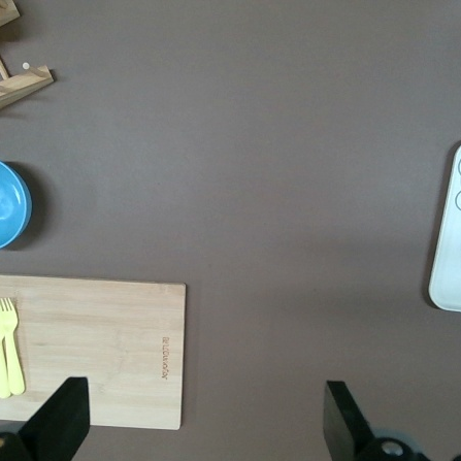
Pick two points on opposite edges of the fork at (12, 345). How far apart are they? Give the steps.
Real size ≈ 15.5 cm
Edge pixels: (6, 297), (19, 393)
Size in the image = √((19 − 6)² + (393 − 297)²) = 97 px
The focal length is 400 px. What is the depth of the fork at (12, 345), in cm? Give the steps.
Depth = focal length × real size ÷ size in the image = 400 × 15.5 ÷ 97 = 63.9 cm
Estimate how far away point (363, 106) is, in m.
0.592
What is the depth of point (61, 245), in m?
0.616
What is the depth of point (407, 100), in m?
0.591
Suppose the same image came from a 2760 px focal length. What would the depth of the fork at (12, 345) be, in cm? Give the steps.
Depth = focal length × real size ÷ size in the image = 2760 × 15.5 ÷ 97 = 441.0 cm
